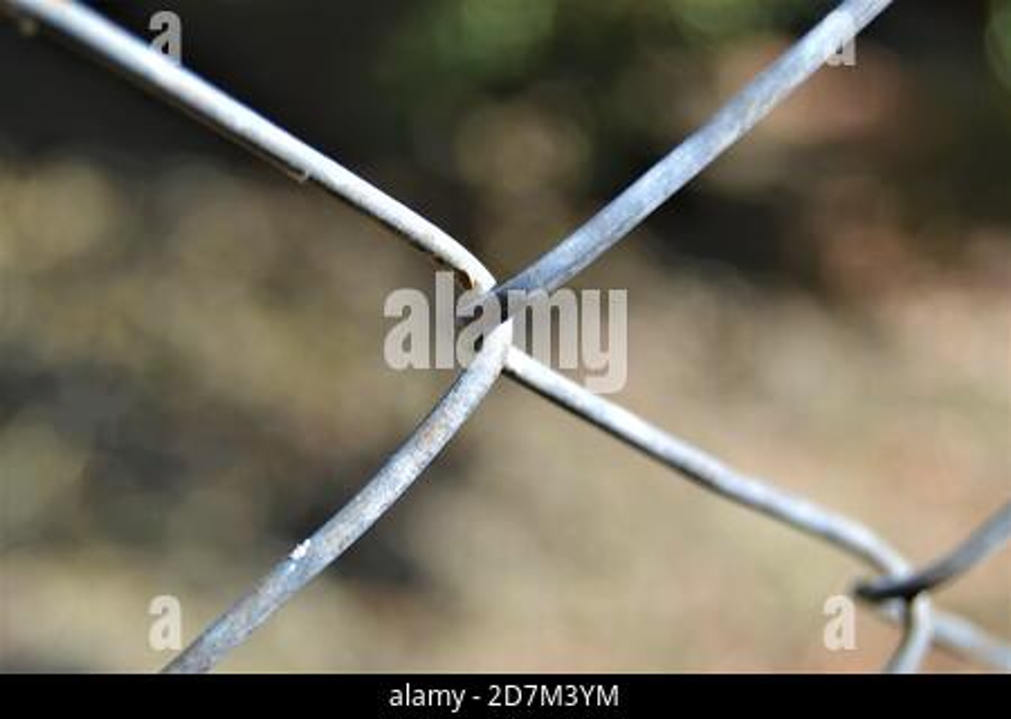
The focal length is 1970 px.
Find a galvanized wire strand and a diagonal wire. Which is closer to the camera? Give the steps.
Galvanized wire strand: at (731, 488), depth ≈ 21.0 cm
Diagonal wire: at (349, 513), depth ≈ 16.7 cm
Comparison: 16.7 < 21.0
Closer: diagonal wire
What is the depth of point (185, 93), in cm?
14.7
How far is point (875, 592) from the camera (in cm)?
23.2
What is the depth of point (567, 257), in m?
0.173
